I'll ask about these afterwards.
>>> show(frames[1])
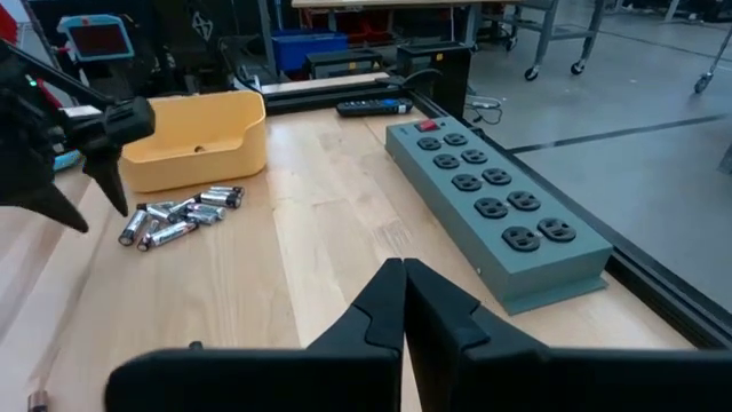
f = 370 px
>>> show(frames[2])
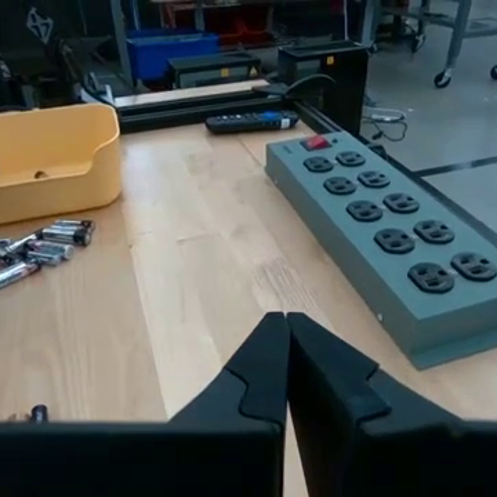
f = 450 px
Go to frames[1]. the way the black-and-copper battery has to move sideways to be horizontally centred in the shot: right.
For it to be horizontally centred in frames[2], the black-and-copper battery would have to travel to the right.
